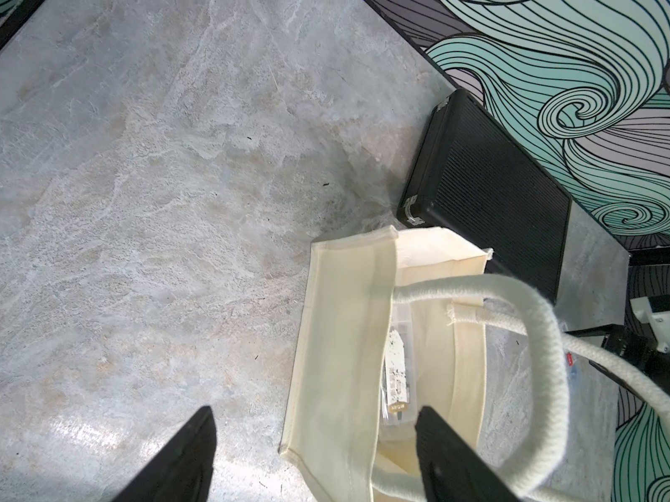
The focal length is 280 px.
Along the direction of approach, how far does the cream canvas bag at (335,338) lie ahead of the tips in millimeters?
151
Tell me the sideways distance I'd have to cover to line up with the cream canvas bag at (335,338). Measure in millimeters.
right 20
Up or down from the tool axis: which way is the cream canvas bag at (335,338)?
down
